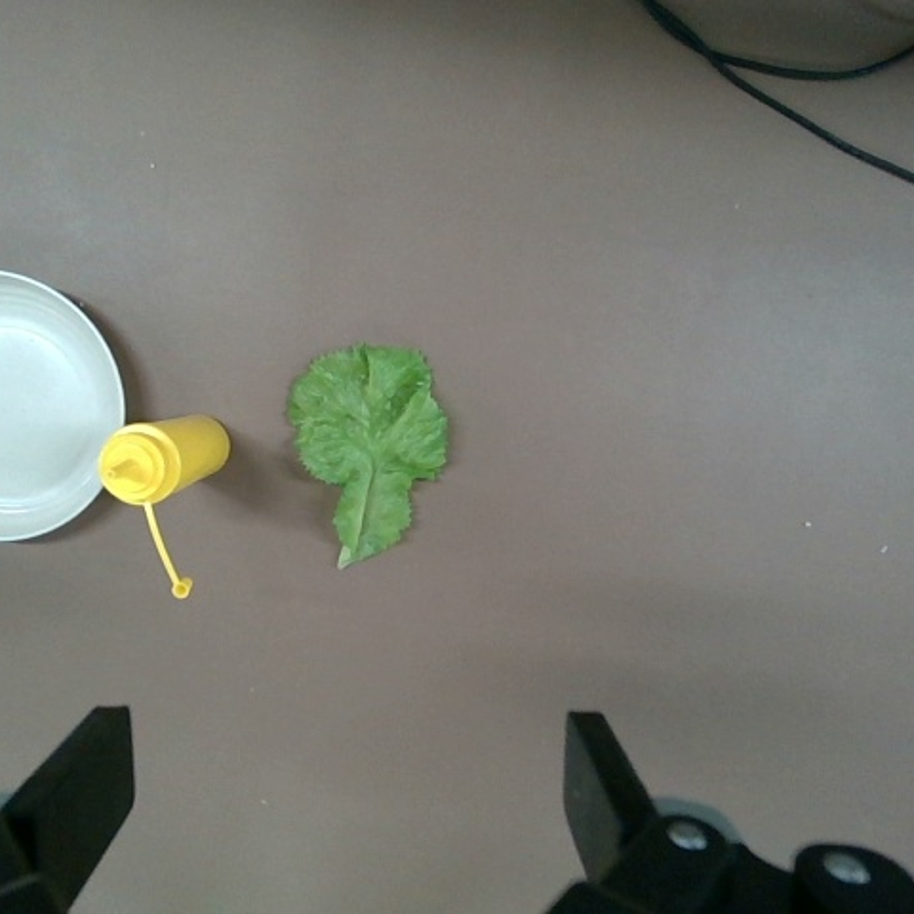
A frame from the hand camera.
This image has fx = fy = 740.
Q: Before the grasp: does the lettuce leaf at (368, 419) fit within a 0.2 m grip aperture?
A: Yes.
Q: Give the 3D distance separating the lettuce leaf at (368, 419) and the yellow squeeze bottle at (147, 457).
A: Looks like 0.181 m.
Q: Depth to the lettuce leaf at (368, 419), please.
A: Approximately 0.551 m.
